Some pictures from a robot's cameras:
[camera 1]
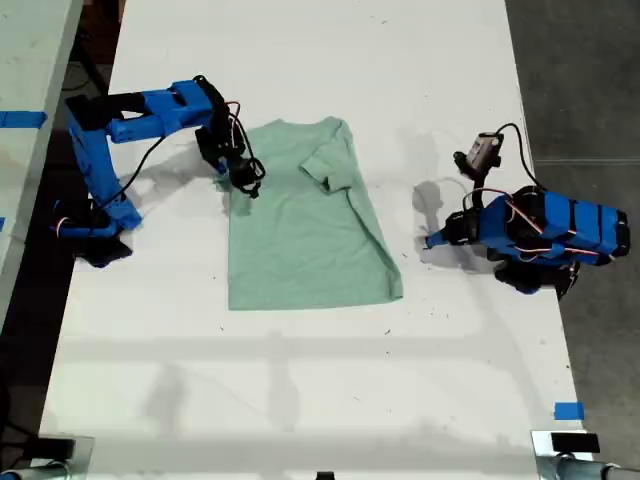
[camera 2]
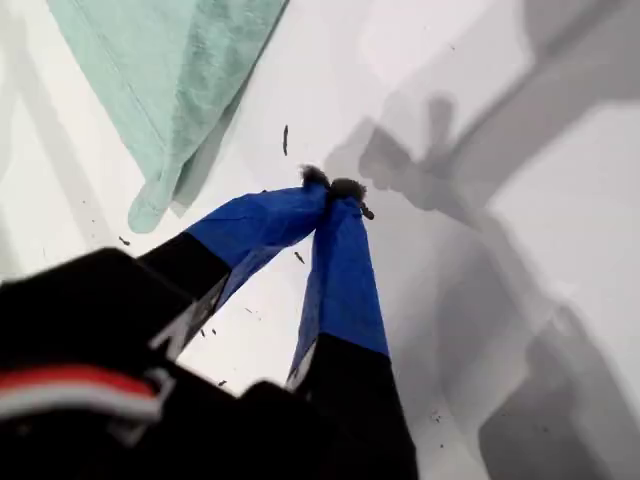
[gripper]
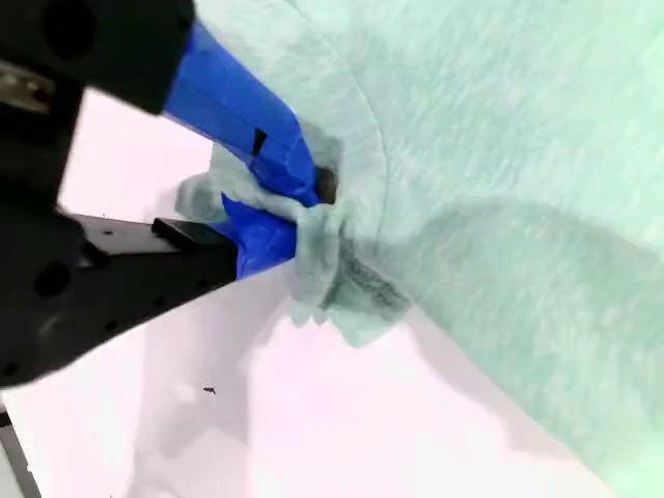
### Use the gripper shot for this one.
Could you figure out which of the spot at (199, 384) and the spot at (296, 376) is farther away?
spot at (199, 384)

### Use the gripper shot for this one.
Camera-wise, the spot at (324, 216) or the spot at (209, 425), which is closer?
spot at (324, 216)

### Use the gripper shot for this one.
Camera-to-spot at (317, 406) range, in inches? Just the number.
5.4

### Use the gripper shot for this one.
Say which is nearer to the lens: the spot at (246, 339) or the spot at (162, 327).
spot at (246, 339)

